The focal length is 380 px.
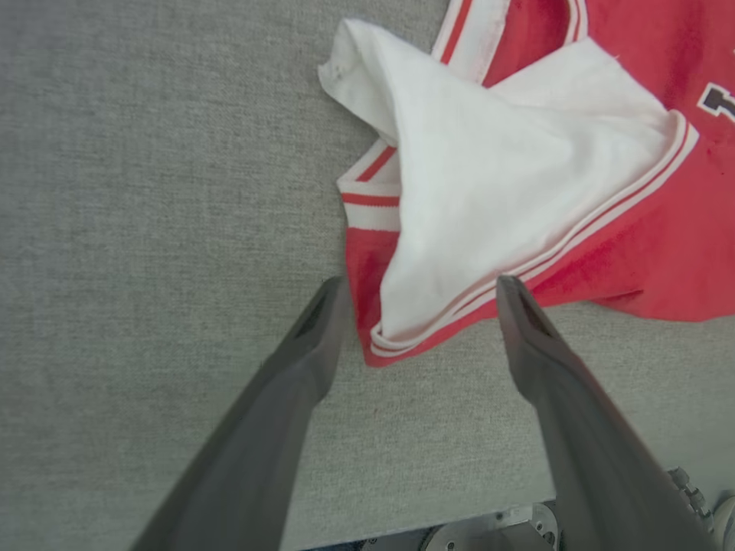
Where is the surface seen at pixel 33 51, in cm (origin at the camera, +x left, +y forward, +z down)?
(10.1, 11.4, -6.7)

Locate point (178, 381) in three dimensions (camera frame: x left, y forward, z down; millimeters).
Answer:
(66, 139, 37)

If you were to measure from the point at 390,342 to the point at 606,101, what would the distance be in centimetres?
12.7

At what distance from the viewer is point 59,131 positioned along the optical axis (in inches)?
4.67

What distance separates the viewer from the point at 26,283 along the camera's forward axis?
0.404 ft

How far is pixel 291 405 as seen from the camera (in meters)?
0.074

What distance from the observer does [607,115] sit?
0.134 metres

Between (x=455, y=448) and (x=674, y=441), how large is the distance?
0.517 ft

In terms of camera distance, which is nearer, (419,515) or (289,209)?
(289,209)

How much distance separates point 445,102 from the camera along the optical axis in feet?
0.382

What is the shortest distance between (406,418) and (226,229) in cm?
10.6

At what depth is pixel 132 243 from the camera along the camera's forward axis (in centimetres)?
12.7

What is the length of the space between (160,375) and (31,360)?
3.8 centimetres

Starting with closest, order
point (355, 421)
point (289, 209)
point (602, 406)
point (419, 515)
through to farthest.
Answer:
point (602, 406) < point (289, 209) < point (355, 421) < point (419, 515)

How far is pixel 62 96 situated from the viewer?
11.7 centimetres

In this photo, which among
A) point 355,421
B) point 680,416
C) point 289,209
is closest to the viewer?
point 289,209

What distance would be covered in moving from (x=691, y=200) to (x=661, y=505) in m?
0.174

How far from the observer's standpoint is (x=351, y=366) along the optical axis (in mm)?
151

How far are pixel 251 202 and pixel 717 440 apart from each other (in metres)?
0.322

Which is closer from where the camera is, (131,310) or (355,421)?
(131,310)

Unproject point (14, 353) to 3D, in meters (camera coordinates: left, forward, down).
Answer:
(0.113, 0.126, 0.025)

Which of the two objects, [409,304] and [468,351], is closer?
[409,304]

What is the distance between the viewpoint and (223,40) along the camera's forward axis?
0.123 meters
